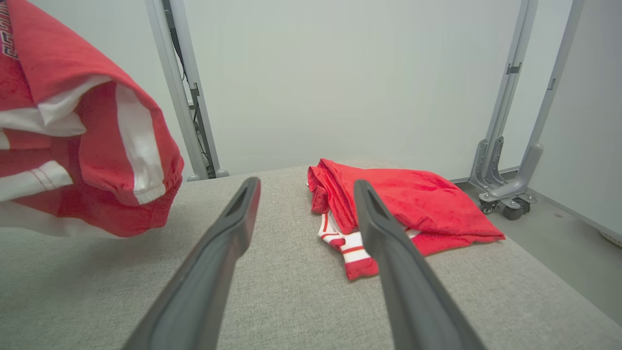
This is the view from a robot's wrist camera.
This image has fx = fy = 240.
(1) the depth at point x=188, y=203? Roughly is fine.
Solution: 14 inches
(2) How far does point x=224, y=138 lie from the point of view of this shot? Roughly is fine.
Solution: 27 inches
(3) How far does the camera sit from point x=402, y=95? Roughly is fine.
Solution: 29 inches
(4) Next, the distance between point x=402, y=95 and point x=457, y=180. Roughly is fine.
Solution: 18 inches
